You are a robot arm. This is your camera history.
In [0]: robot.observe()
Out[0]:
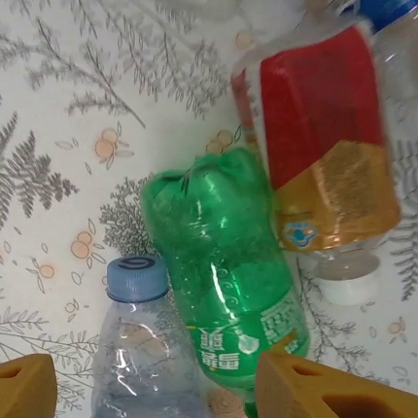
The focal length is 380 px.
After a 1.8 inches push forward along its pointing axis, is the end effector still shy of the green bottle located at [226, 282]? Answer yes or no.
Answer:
Yes.
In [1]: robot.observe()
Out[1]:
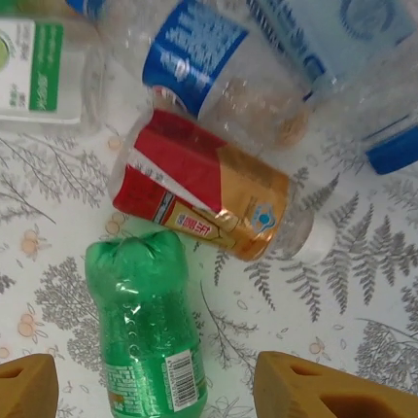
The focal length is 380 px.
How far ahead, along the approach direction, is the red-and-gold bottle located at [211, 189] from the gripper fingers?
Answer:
Approximately 4.8 inches.
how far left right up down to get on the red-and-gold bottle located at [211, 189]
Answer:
I'd say 1.2 inches to the right and 0.1 inches up.
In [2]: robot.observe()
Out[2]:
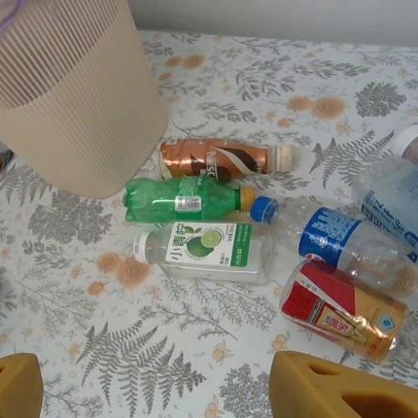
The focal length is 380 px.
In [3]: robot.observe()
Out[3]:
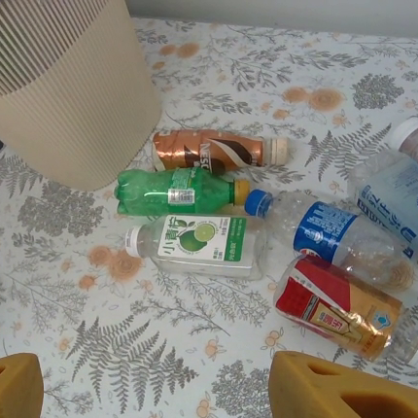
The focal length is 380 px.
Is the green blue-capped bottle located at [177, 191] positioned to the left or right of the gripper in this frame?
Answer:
Right, as far as I can tell.
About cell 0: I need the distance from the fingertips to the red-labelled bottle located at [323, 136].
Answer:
I'd put it at 4.7 inches.
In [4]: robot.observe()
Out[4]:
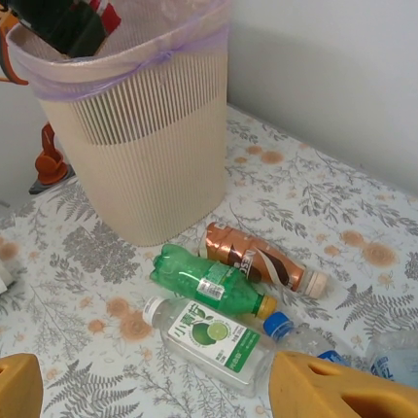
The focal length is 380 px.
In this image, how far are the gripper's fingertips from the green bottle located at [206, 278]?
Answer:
It's 14.9 inches.
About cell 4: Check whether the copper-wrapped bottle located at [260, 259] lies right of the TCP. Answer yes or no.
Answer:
Yes.
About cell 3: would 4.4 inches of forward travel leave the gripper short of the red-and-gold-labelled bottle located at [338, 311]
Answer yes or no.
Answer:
Yes.
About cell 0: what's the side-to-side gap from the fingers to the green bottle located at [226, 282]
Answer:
Something like 1.3 inches to the right.
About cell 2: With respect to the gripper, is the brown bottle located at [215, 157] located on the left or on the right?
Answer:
Right!
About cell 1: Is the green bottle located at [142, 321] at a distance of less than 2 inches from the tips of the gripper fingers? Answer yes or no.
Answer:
No.
